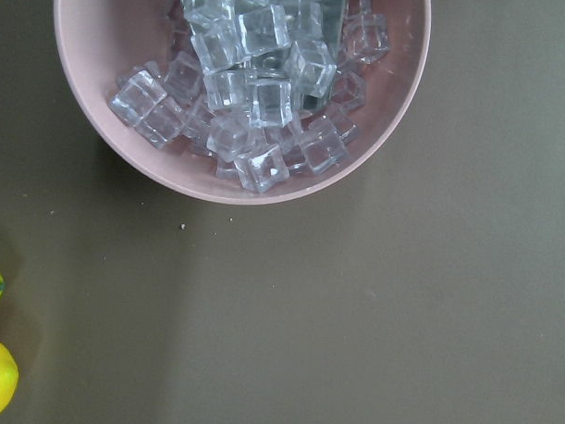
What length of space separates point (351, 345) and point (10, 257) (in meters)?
0.27

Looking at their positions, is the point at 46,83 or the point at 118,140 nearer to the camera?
the point at 118,140

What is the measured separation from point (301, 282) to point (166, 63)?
19.0 cm

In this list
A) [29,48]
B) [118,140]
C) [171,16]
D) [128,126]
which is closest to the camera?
[118,140]

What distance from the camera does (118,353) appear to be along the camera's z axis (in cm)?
33.4

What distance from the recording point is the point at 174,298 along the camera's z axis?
332mm

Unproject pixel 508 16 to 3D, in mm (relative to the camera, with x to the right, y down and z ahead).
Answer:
(172, -149, 323)

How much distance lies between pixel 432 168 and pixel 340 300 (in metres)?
0.12

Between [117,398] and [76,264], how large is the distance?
110mm

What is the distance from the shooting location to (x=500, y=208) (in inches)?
13.16

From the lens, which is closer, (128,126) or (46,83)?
(128,126)

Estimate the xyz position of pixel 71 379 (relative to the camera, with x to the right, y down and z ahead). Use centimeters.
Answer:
(-16.4, 13.0, 33.5)

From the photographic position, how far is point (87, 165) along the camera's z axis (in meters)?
0.32

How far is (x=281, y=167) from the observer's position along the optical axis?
0.837ft

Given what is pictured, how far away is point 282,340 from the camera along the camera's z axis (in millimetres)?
337

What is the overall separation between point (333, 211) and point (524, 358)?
0.647 ft

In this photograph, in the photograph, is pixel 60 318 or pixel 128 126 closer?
pixel 128 126

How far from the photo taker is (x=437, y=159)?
33.0cm

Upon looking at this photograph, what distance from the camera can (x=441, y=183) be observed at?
33.1 centimetres

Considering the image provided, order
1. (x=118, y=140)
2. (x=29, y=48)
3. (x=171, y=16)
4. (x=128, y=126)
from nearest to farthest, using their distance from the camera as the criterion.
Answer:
(x=118, y=140) < (x=128, y=126) < (x=171, y=16) < (x=29, y=48)

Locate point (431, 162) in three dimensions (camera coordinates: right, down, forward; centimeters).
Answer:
(11.5, -3.8, 33.0)

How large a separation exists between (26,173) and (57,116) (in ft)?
0.16

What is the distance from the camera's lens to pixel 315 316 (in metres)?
0.34
